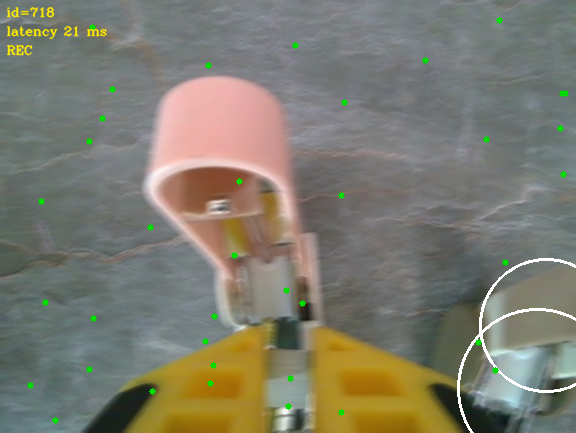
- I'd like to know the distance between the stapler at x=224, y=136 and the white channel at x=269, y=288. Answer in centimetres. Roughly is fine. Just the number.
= 6
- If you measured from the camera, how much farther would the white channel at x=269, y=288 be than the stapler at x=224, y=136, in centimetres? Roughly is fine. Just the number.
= 5
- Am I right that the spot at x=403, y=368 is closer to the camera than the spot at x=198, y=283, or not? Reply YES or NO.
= YES
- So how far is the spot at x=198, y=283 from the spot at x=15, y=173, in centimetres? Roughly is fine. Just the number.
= 8
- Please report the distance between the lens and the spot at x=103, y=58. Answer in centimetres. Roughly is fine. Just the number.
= 12
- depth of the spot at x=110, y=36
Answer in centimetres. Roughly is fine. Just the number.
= 12
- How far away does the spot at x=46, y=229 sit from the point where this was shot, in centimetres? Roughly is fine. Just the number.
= 12
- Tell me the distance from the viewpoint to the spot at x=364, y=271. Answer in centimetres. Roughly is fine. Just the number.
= 12
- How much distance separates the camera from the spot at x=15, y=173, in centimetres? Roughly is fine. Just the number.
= 12
